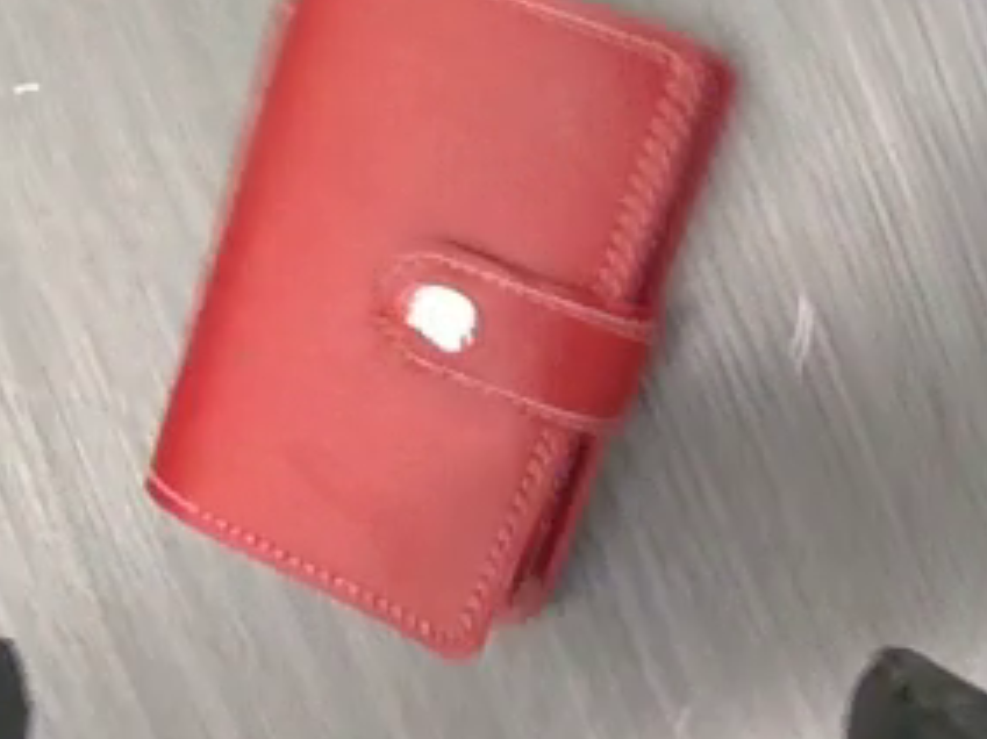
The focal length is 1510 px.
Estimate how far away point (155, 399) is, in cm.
28.8
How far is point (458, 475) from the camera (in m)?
0.243
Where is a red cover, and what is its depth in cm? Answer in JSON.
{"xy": [486, 120], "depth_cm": 23.3}
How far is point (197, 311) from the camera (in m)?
0.262
